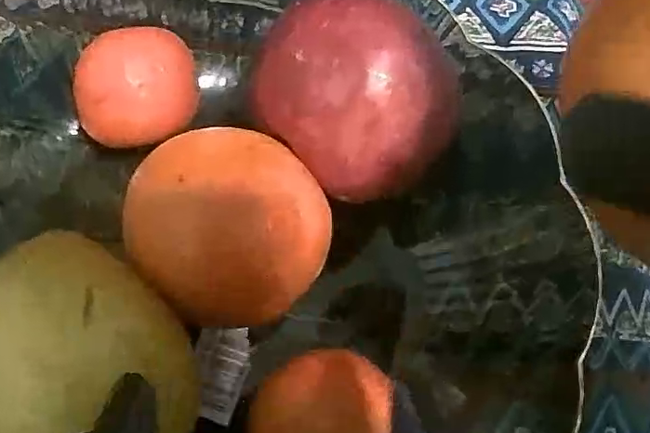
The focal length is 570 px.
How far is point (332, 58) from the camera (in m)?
0.15
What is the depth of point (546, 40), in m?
0.24
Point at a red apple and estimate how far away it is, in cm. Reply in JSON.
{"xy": [352, 80], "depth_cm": 15.5}
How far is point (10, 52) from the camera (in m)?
0.20
